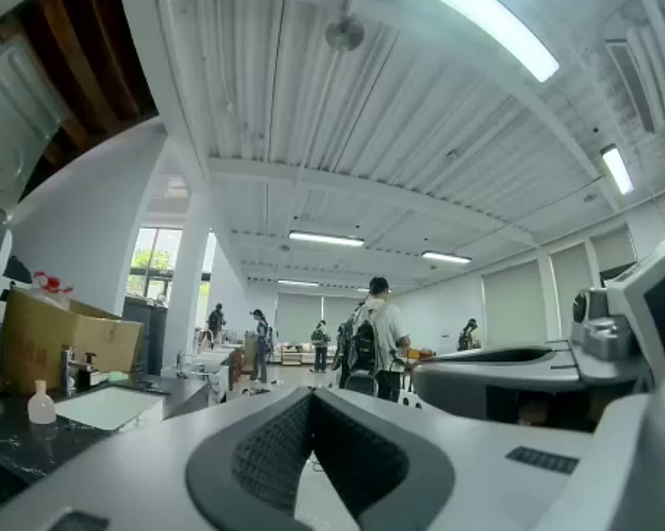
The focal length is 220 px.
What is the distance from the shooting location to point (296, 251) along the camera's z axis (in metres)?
4.263

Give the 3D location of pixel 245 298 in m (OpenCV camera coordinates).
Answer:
(-1.964, 0.745, 4.674)

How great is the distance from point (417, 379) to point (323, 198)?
298.2 cm

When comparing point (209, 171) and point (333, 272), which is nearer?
point (209, 171)

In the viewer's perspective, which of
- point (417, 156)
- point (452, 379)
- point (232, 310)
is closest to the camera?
point (452, 379)

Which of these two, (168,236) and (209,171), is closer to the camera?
(209,171)

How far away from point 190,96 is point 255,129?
0.681m

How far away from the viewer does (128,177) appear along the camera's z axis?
1234 millimetres

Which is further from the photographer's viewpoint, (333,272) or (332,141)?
(333,272)

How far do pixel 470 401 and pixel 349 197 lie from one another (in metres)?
2.978

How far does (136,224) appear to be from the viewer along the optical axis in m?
1.219

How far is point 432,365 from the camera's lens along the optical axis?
0.413 ft

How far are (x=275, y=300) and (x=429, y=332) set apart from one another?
3722mm

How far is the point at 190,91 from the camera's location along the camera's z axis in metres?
1.216

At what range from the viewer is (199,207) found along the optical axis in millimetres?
2203

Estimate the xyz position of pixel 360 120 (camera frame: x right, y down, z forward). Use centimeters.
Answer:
(26.6, -131.8, 182.1)

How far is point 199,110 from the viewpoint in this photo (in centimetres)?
146.7

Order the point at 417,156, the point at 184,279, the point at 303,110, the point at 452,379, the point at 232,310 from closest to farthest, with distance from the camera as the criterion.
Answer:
the point at 452,379 → the point at 303,110 → the point at 184,279 → the point at 417,156 → the point at 232,310

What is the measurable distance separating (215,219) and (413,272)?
4.160m

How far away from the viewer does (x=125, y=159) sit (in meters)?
1.255

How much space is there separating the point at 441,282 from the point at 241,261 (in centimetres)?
475.8

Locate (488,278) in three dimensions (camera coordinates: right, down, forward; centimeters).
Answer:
(366.9, 25.3, 461.9)

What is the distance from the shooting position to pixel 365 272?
5.040m
